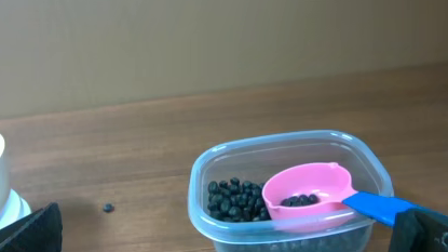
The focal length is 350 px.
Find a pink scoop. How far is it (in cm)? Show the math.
Pixel: (311, 178)
Endpoints: (262, 197), (351, 183)
Size in the image = sqrt((351 - 262)^2 + (197 - 183)^2) = 90 px
Actual size ≈ 7.7 cm
Depth = focal length * actual size / size in the image = 350 * 7.7 / 90 = 29.9 cm
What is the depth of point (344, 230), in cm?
24.1
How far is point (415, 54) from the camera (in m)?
0.632
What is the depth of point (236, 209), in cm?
30.2
